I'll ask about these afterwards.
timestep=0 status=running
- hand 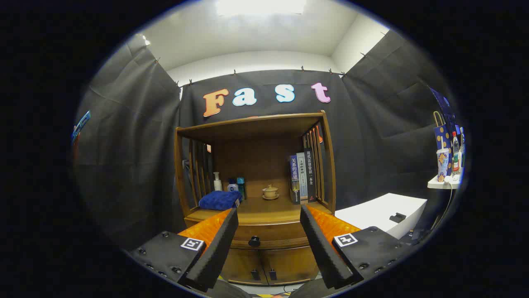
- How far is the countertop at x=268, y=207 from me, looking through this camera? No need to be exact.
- 22 in
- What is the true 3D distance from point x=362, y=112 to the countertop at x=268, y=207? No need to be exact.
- 56 in
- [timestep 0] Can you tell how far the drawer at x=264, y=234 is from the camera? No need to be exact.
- 15 in
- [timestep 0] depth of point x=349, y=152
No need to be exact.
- 44 in
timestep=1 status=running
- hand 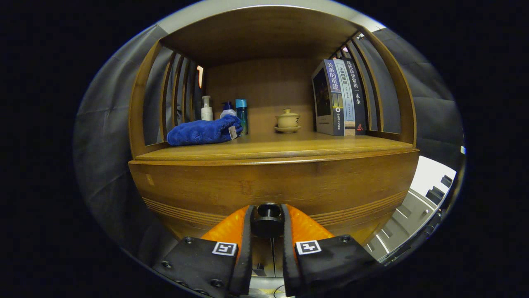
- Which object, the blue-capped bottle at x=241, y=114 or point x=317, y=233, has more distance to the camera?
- The blue-capped bottle at x=241, y=114
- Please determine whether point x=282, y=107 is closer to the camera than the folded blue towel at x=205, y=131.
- No
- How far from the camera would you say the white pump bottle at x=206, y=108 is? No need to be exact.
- 17 in
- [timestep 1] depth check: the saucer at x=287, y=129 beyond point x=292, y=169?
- Yes
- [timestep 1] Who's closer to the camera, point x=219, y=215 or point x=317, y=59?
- Point x=219, y=215
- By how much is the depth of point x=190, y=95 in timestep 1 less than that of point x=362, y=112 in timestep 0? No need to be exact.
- 30 in
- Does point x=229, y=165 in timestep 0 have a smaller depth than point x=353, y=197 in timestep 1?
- No
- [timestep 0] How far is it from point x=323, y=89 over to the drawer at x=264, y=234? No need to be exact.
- 62 in
